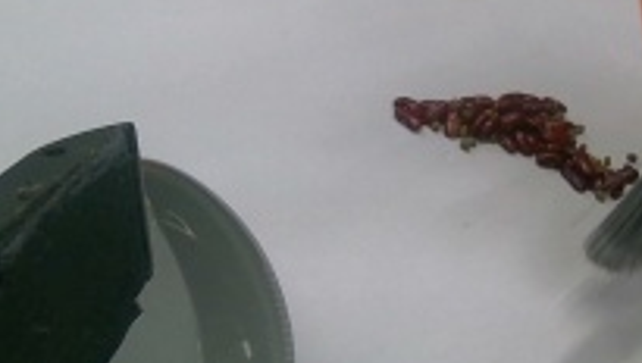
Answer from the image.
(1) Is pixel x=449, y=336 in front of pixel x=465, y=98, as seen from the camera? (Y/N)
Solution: Y
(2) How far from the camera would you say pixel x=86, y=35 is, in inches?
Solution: 13.5 in
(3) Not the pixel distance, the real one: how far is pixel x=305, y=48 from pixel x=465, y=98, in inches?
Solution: 3.6 in
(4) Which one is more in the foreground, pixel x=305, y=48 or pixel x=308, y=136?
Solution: pixel x=308, y=136
